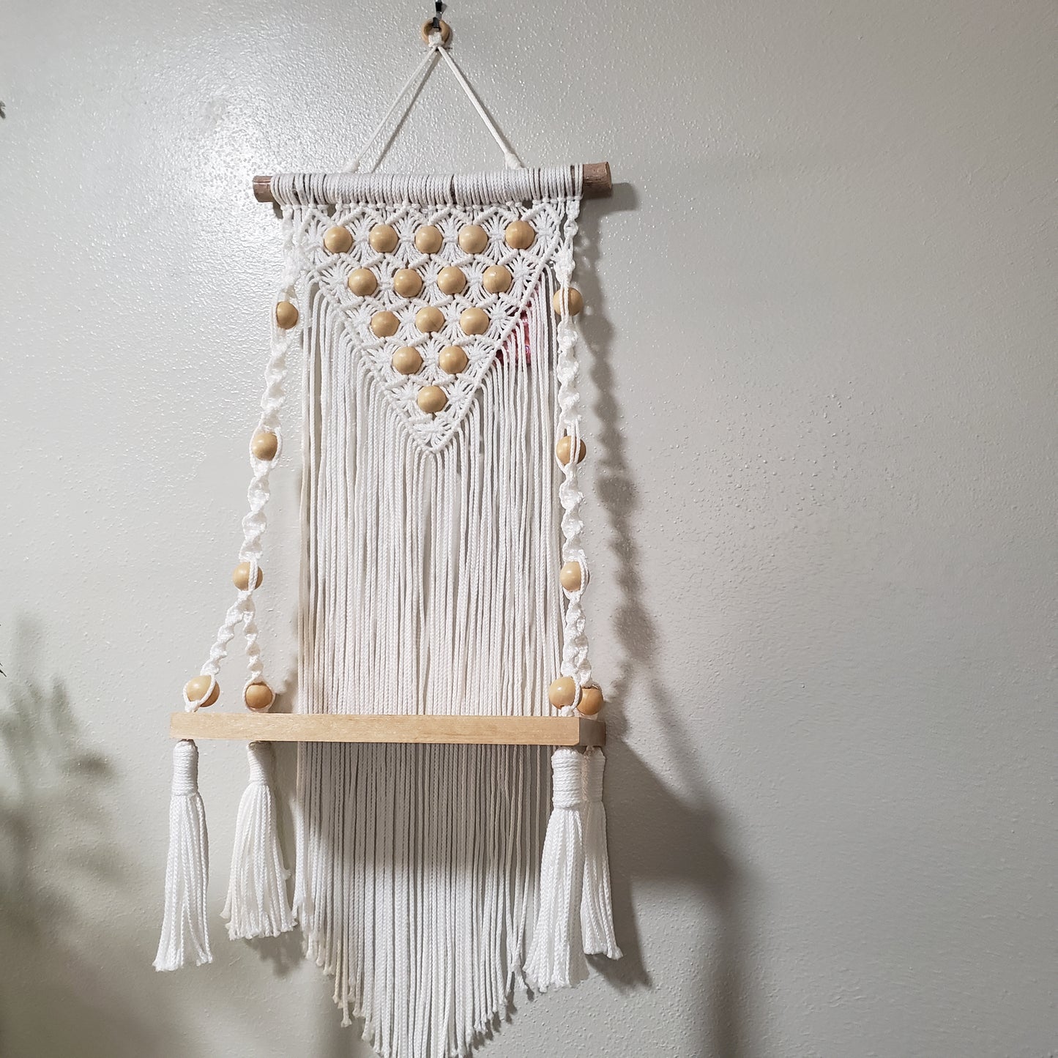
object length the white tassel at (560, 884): 19 centimeters
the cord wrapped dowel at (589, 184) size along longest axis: 31 centimeters
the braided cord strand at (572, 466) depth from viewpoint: 118 centimeters
